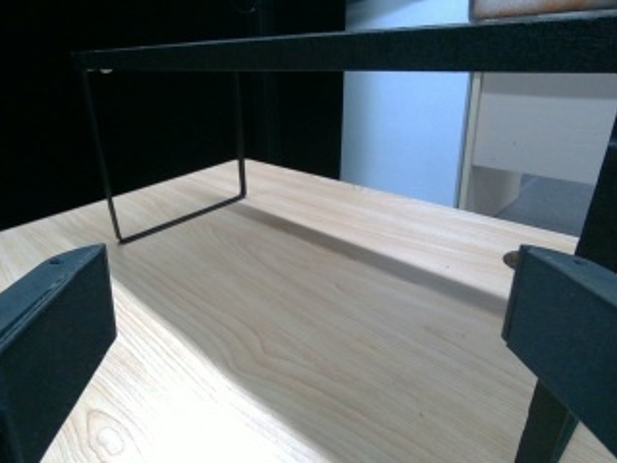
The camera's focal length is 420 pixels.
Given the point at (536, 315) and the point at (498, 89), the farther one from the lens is the point at (498, 89).
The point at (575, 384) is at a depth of 0.081 meters.
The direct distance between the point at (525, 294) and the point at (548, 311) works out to 0.007 meters.
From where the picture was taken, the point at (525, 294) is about 0.093 meters away.
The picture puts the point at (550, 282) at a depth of 0.086 meters.
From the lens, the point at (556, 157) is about 1.587 meters away.
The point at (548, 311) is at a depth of 0.087 meters.
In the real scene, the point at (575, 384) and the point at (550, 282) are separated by 0.019 meters, point to point.
